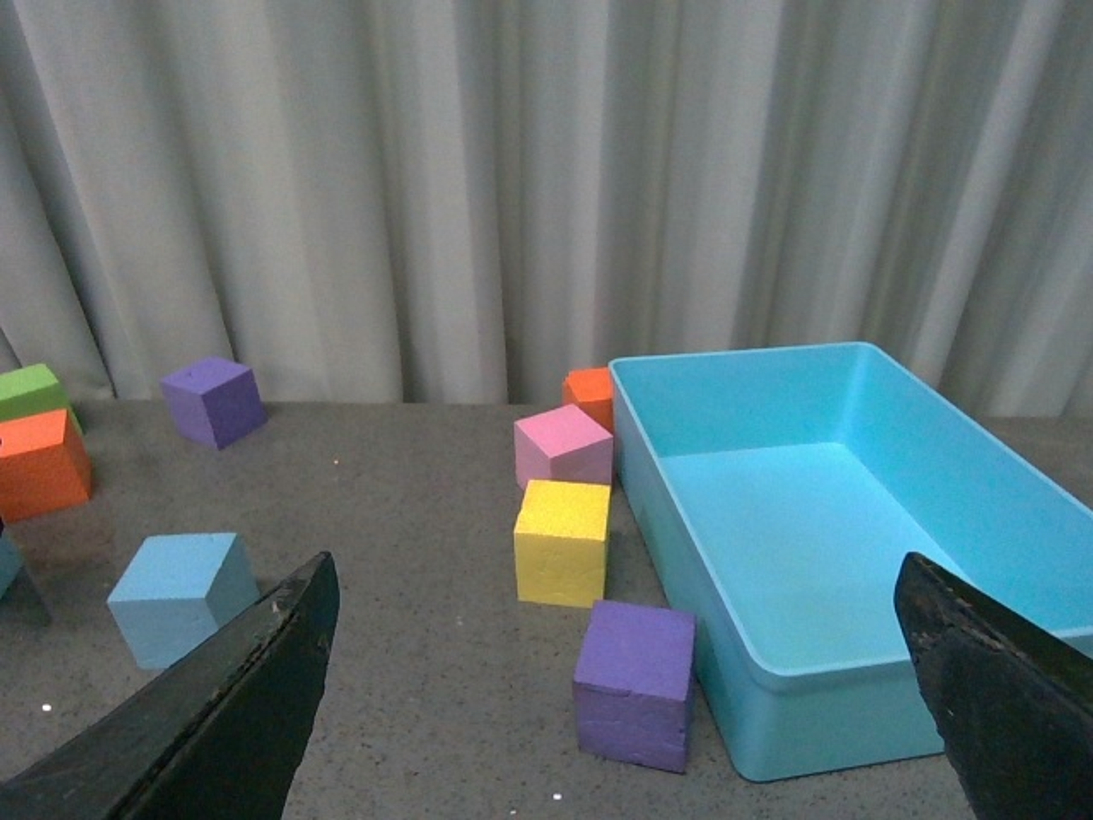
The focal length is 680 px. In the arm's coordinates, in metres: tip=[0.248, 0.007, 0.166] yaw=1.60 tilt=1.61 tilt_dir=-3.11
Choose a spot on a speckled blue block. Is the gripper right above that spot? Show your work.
Speckled blue block: pixel (183, 585)
Where the gripper would land: below the image
Offset right in the image ≈ -0.229 m
Offset up in the image ≈ 0.228 m
Image right, in the arm's axes = (cos(yaw), sin(yaw)) = (cos(1.60), sin(1.60)) = (-0.029, 1.000)
Image up, in the arm's axes = (-sin(yaw), cos(yaw)) = (-1.000, -0.029)
Move = offset right × image right + offset up × image up = -0.229 × (-0.029, 1.000) + 0.228 × (-1.000, -0.029) = (-0.221, -0.236) m
New position = tip + move = (0.248, 0.007) + (-0.221, -0.236) = (0.027, -0.229) m
Length of the move = √((-0.221)² + (-0.236)²) = 0.323 m
Lined up (within 0.02 m)? 0.323 ≥ 0.02, so no
